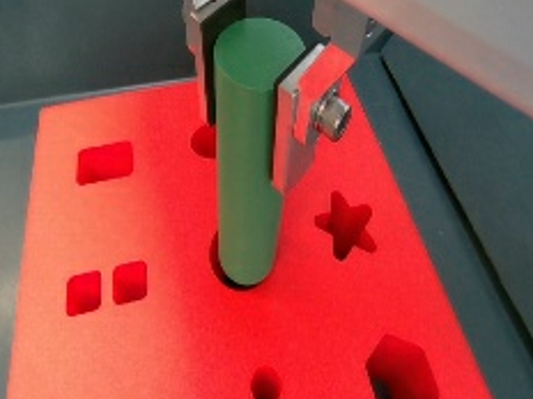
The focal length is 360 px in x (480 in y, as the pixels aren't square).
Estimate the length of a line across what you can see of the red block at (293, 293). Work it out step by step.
Physical span ≈ 23.2 cm
Opposite edges: (19, 293), (444, 293)
Span in the image = 444 - 19 = 425 px
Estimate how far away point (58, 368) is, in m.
0.174
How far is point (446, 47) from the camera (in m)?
0.067
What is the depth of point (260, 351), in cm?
18.1
